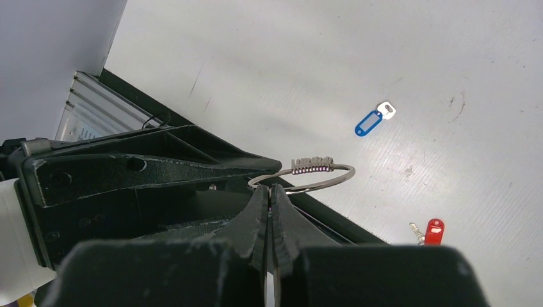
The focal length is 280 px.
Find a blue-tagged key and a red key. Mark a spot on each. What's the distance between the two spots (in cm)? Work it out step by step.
Blue-tagged key: at (385, 111), depth ≈ 42.1 cm
Red key: at (436, 225), depth ≈ 41.8 cm
Difference in the image plane ≈ 19.0 cm
Depth difference = 42.1 - 41.8 = 0.3 cm
Total distance = sqrt(difference in the image plane^2 + depth difference^2) = sqrt(19.0^2 + 0.3^2) = 19.0 cm
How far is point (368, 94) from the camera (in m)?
0.43
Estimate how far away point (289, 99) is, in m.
0.46
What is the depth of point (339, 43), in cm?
43.1
